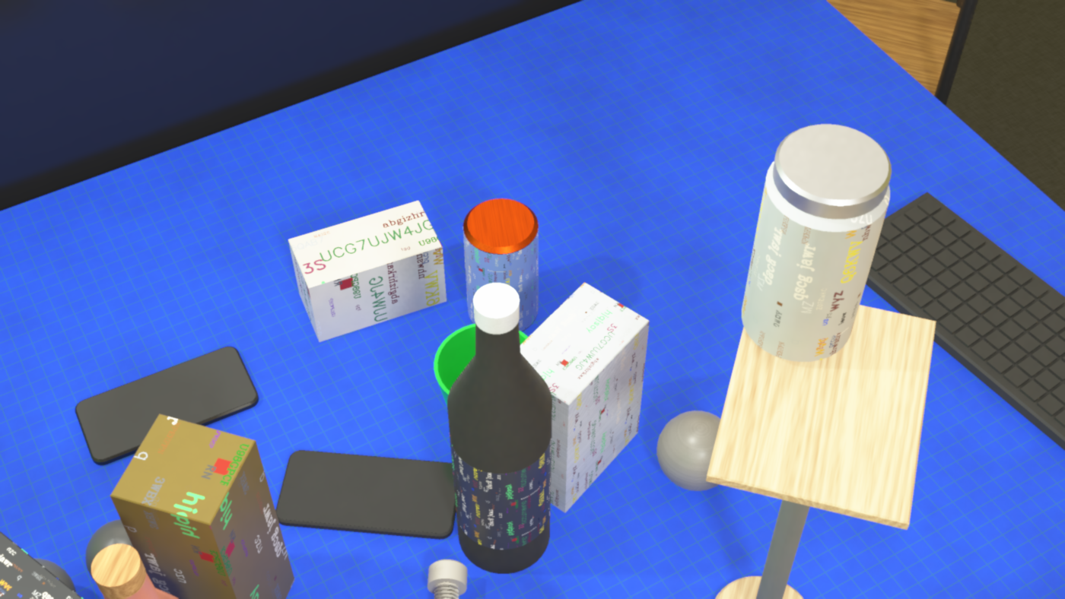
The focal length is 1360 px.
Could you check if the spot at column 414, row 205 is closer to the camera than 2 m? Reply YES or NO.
YES
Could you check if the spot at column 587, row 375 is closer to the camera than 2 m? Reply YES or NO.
YES
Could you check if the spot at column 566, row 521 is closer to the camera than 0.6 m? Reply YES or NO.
NO
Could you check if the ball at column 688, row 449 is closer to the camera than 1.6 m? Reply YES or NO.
YES
